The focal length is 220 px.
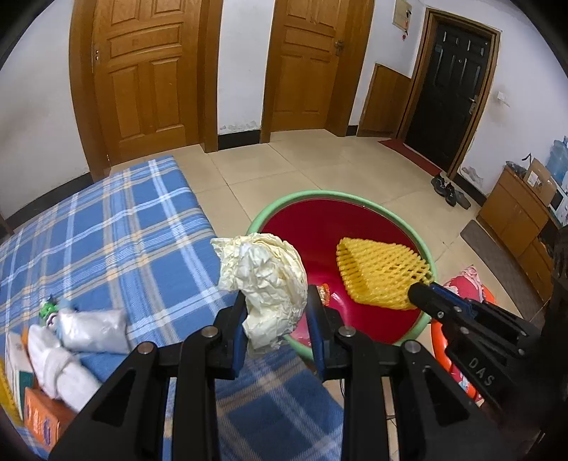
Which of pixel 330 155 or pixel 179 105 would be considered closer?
pixel 179 105

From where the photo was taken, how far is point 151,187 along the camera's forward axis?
0.853ft

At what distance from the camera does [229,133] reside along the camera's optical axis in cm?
147.6

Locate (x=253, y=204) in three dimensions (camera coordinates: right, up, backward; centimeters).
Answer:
(-14.9, 15.8, -113.9)

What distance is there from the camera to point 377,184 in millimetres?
1470

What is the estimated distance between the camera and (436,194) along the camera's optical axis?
5.053ft

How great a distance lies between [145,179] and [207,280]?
20.4 cm

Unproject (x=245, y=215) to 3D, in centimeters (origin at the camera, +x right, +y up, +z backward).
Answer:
(-18.0, 9.7, -107.9)

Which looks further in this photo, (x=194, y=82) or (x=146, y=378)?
(x=194, y=82)

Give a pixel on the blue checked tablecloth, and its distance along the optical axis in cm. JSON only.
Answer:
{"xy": [107, 231], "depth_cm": 20.1}

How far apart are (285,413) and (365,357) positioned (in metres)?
0.103

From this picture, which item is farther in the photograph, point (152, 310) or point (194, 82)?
point (194, 82)

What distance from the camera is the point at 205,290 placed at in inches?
6.85

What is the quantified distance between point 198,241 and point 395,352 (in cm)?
19.4

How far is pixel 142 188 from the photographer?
257 millimetres

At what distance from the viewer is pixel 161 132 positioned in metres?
1.352

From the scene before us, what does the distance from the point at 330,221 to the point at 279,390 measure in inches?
10.68

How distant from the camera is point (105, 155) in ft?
3.799
